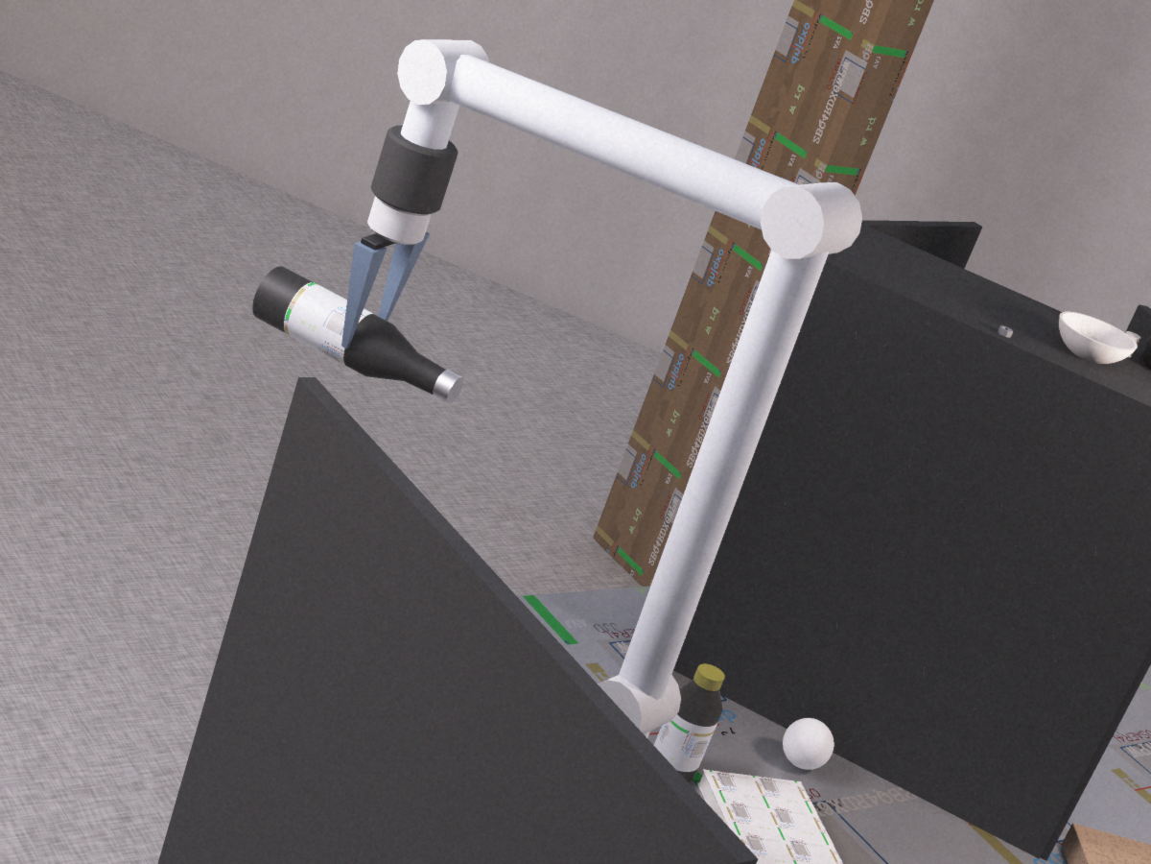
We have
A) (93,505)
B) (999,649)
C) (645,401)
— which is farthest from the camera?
(645,401)

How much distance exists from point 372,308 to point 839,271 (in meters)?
2.933

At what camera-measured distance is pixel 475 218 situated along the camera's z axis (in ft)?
17.280

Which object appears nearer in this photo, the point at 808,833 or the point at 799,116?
the point at 808,833

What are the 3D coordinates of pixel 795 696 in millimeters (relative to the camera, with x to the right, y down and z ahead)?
(252, 303, 2204)

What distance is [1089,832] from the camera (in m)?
2.164

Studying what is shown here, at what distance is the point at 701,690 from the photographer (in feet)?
6.612

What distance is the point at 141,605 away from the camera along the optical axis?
132.13 inches

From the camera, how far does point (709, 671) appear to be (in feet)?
6.633

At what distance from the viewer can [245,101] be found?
5354mm

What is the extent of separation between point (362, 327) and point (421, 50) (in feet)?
0.955

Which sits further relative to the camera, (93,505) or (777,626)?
(93,505)

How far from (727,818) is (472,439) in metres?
2.452

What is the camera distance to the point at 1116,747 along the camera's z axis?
244.0 centimetres

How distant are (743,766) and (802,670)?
0.141 m

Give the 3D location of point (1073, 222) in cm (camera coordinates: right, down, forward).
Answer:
(124.5, -52.4, 480.5)

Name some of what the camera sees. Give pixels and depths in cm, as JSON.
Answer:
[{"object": "bowl", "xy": [1094, 339], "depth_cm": 207.0}, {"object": "ball", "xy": [808, 743], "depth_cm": 212.2}]

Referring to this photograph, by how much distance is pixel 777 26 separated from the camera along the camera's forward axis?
4.863m
